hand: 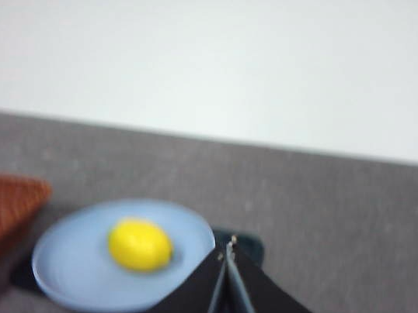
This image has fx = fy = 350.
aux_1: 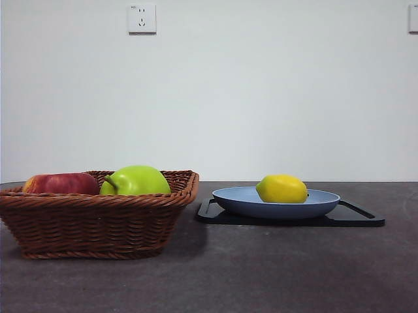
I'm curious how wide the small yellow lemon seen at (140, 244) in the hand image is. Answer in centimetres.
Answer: Approximately 7 cm
